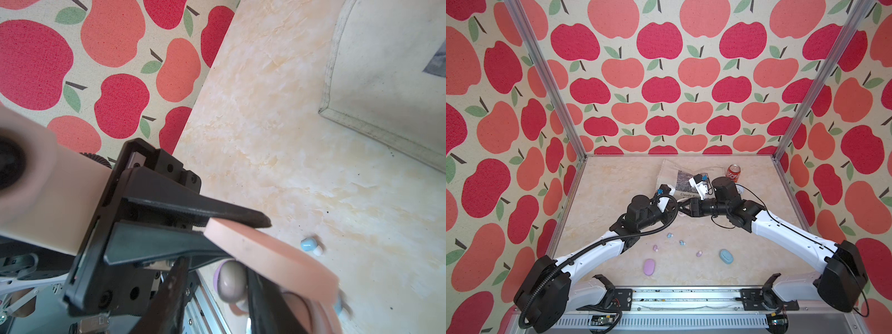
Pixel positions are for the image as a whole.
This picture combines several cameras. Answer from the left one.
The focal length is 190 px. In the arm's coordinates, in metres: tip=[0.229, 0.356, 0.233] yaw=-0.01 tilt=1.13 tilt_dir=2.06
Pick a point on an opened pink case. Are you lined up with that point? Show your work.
Opened pink case: at (322, 315)
Where the gripper would land if lowered vertically: (216, 267)
Gap right in the picture ≈ 0.042 m
Gap up in the picture ≈ -0.015 m
Picture right, in the arm's axes = (cos(yaw), sin(yaw)) = (cos(-0.01), sin(-0.01)) = (1.000, -0.010)
Picture up, in the arm's axes = (-sin(yaw), cos(yaw)) = (0.010, 1.000)
Move = gap right × picture right + gap up × picture up = 0.042 × (1.000, -0.010) + (-0.015) × (0.010, 1.000) = (0.042, -0.015) m
Target = tip + move = (0.229, 0.356) + (0.042, -0.015) = (0.271, 0.341) m
Length of the move = √(0.042² + (-0.015)²) = 0.045 m
Lined up (within 0.02 m)? 0.045 ≥ 0.02, so no
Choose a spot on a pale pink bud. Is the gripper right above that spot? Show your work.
Pale pink bud: at (230, 281)
Where the gripper would land if lowered vertically: (216, 267)
Gap right in the picture ≈ 0.010 m
Gap up in the picture ≈ -0.005 m
Picture right, in the arm's axes = (cos(yaw), sin(yaw)) = (cos(-0.01), sin(-0.01)) = (1.000, -0.010)
Picture up, in the arm's axes = (-sin(yaw), cos(yaw)) = (0.010, 1.000)
Move = gap right × picture right + gap up × picture up = 0.010 × (1.000, -0.010) + (-0.005) × (0.010, 1.000) = (0.010, -0.005) m
Target = tip + move = (0.229, 0.356) + (0.010, -0.005) = (0.239, 0.351) m
Length of the move = √(0.010² + (-0.005)²) = 0.011 m
Lined up (within 0.02 m)? 0.011 < 0.02, so yes
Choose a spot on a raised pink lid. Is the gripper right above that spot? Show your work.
Raised pink lid: at (279, 261)
Where the gripper would land if lowered vertically: (216, 267)
Gap right in the picture ≈ 0.041 m
Gap up in the picture ≈ 0.003 m
Picture right, in the arm's axes = (cos(yaw), sin(yaw)) = (cos(-0.01), sin(-0.01)) = (1.000, -0.010)
Picture up, in the arm's axes = (-sin(yaw), cos(yaw)) = (0.010, 1.000)
Move = gap right × picture right + gap up × picture up = 0.041 × (1.000, -0.010) + 0.003 × (0.010, 1.000) = (0.041, 0.003) m
Target = tip + move = (0.229, 0.356) + (0.041, 0.003) = (0.270, 0.359) m
Length of the move = √(0.041² + 0.003²) = 0.041 m
Lined up (within 0.02 m)? 0.041 ≥ 0.02, so no
